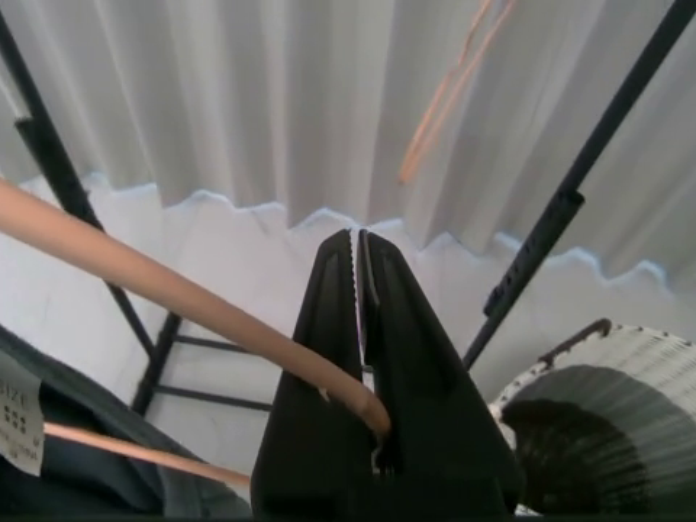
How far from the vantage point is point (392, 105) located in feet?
3.910

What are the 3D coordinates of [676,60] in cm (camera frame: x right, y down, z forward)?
(67.0, -41.1, 99.7)

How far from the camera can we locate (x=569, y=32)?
99.0 cm

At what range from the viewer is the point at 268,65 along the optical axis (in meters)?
1.165

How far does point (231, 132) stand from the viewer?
133.0 cm

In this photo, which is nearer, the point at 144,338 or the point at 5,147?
the point at 144,338

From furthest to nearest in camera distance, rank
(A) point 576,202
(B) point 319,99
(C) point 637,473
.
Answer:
(B) point 319,99 > (C) point 637,473 > (A) point 576,202

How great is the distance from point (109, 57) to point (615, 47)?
47.52 inches

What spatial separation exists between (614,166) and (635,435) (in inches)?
25.47

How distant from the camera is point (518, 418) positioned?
107.1 centimetres

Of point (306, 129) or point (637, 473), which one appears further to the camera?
point (306, 129)

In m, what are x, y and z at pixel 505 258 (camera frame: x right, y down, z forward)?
(0.487, -0.007, 1.497)

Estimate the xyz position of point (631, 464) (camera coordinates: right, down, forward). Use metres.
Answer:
(0.592, 0.427, 1.014)

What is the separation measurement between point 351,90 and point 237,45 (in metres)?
0.300

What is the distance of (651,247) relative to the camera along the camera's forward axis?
1422 mm

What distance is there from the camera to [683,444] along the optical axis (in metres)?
0.931

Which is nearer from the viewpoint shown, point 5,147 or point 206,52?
point 206,52

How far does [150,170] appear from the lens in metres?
1.526

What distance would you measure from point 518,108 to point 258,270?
0.825m

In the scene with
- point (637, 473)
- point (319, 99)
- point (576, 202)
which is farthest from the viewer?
point (319, 99)

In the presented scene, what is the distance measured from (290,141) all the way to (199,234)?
17.04 inches

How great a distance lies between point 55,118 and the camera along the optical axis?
134.7cm

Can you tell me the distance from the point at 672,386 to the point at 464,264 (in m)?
0.657
